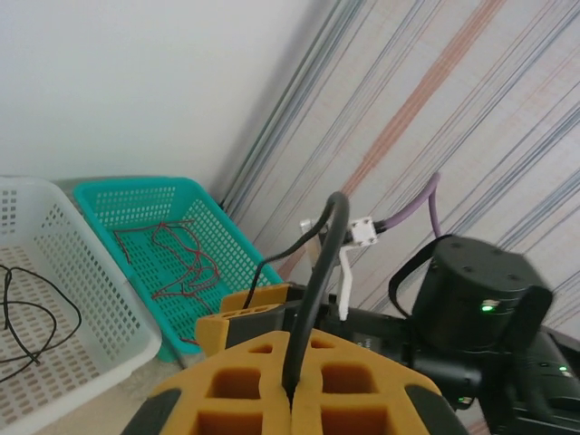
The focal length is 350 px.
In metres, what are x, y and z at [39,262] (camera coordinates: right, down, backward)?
(-0.387, 0.074, -0.547)

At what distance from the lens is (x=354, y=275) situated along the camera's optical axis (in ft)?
2.672

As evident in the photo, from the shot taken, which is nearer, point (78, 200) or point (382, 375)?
point (382, 375)

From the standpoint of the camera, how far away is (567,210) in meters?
0.585

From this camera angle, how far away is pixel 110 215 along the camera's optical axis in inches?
25.90

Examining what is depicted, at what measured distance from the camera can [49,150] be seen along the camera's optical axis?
59.5cm

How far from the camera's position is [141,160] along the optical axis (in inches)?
29.79

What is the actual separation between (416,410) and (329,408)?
0.045 ft

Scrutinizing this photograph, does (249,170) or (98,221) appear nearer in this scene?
(98,221)

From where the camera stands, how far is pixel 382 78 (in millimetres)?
723

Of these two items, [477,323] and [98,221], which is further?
[98,221]

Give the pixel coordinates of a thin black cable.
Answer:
(319,281)

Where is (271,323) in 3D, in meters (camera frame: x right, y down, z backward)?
(-0.010, 0.069, -0.226)

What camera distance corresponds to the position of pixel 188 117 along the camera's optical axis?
75.6 centimetres

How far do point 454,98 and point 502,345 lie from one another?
0.551m

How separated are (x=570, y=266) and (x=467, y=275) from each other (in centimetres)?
53.8

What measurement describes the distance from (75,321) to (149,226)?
266 millimetres

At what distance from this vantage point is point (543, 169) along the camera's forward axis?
596mm
